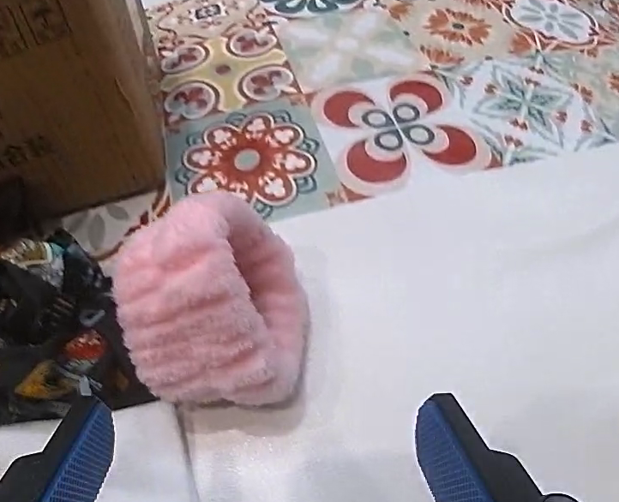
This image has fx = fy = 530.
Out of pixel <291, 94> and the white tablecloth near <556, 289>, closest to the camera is the white tablecloth near <556, 289>.
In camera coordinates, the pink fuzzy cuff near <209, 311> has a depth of 17.8 centimeters.
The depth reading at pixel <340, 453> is 20.3 centimeters.
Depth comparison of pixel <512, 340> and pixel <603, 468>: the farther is pixel <512, 340>.
